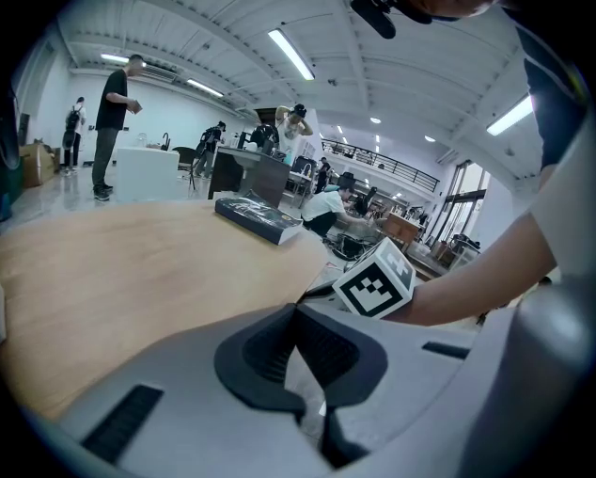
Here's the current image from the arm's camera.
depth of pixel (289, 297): 0.2 m
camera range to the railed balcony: 4.7 m
